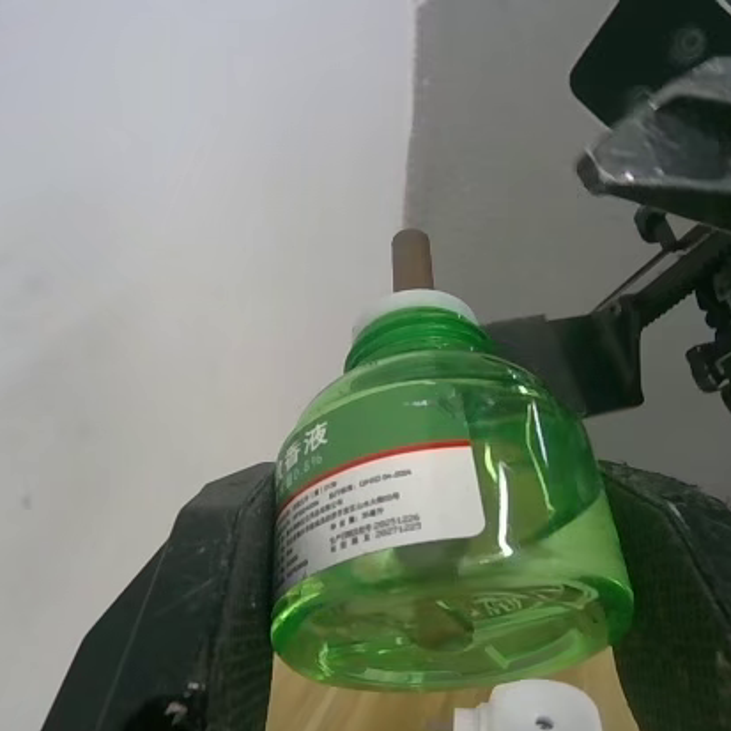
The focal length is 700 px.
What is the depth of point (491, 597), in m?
0.07
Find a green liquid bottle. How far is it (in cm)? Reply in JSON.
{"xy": [452, 558], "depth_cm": 7.0}
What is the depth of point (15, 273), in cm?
28.2
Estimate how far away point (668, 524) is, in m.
0.07
